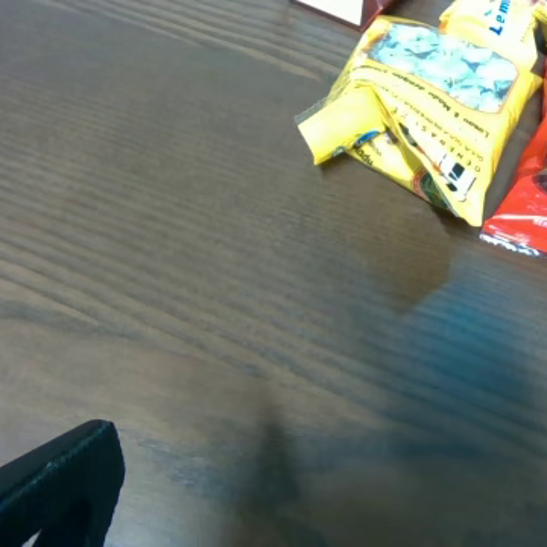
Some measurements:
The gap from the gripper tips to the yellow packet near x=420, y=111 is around 170 mm.
